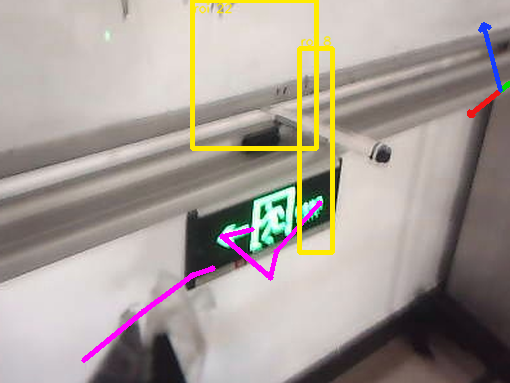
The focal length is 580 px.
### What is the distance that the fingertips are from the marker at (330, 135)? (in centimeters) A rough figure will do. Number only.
31

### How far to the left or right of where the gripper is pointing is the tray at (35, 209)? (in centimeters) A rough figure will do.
left by 10

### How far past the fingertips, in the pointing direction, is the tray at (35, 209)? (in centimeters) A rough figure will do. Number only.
17

